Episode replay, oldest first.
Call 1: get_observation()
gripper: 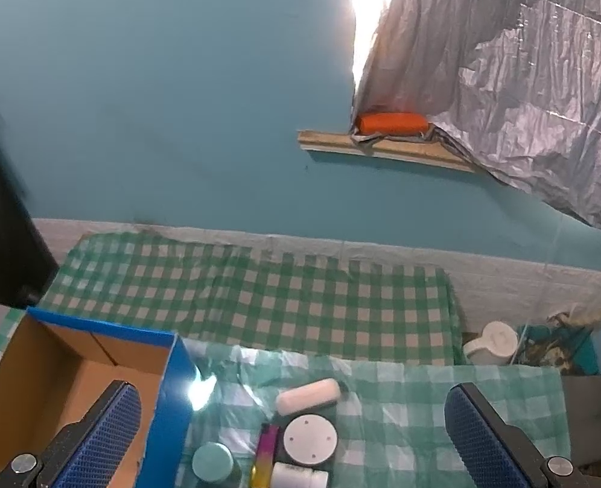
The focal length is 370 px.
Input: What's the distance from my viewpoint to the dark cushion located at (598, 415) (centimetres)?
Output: 71.4 cm from the camera.
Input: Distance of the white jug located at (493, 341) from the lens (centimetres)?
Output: The camera is 95.0 cm from the white jug located at (493, 341).
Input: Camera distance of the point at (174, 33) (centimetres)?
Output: Its depth is about 65.2 cm.
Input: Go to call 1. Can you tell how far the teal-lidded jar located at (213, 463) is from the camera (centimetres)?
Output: It's 30.1 cm away.
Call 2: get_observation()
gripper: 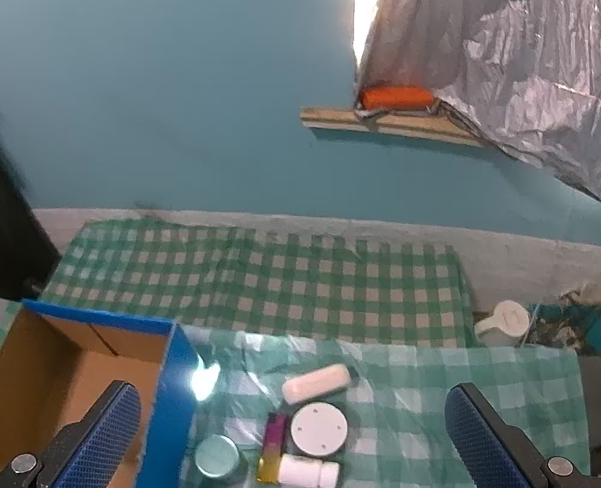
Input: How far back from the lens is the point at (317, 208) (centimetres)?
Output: Maybe 95.5 cm.
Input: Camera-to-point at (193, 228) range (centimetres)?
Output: I'd say 103.2 cm.
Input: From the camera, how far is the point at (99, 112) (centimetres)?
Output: 79.9 cm, roughly.
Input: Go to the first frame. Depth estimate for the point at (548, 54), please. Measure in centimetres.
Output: Close to 56.9 cm.
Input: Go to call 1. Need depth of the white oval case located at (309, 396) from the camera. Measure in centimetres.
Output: Roughly 38.2 cm.
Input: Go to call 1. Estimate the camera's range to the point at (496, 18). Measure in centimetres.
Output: The point at (496, 18) sits about 57.1 cm away.
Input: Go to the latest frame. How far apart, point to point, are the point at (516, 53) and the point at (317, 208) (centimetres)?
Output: ~61.5 cm
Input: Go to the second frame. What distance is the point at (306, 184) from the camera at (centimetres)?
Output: About 90.1 cm.
